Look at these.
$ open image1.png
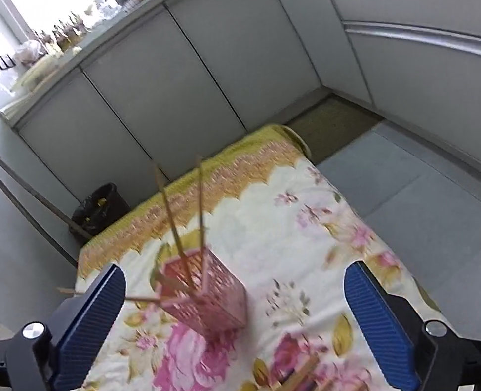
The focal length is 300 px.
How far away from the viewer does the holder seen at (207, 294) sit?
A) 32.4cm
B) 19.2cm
A
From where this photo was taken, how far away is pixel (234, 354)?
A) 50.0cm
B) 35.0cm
B
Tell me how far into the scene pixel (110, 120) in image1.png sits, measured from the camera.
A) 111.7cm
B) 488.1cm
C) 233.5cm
A
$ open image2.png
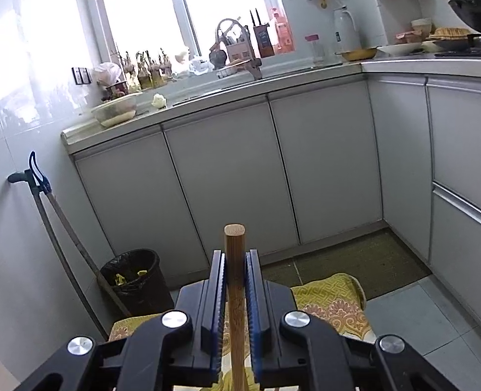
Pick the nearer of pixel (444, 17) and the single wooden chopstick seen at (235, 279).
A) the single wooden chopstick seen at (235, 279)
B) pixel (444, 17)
A
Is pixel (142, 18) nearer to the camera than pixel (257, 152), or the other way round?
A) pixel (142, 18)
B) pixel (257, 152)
B
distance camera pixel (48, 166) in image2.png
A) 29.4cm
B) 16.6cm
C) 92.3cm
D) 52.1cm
C
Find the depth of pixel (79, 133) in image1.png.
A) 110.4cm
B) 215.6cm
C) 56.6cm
A
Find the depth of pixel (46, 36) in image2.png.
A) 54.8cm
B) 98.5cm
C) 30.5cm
B
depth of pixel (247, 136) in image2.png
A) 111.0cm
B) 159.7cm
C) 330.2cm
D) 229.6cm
A
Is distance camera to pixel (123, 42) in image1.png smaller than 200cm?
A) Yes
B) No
A
